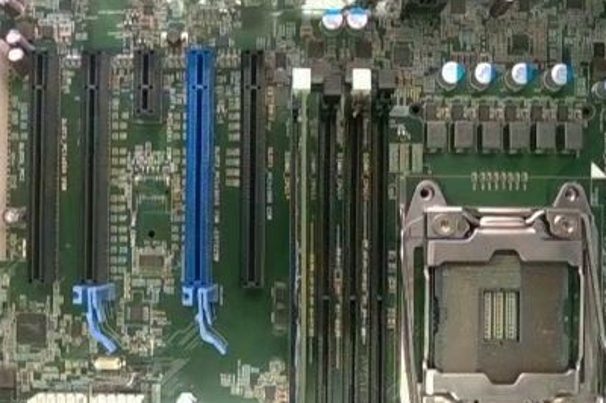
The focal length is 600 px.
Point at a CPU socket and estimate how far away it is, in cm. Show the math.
Pixel: (505, 347)
Endpoints: (400, 315), (600, 315)
Size in the image = 600 - 400 = 200 px
Real size ~ 7.7 cm
Distance from the camera = focal length * real size / size in the image = 600 * 7.7 / 200 = 23.1 cm
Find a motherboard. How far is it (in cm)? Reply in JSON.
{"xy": [362, 190], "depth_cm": 23.1}
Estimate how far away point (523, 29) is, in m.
0.23
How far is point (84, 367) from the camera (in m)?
0.23
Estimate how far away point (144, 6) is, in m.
0.23
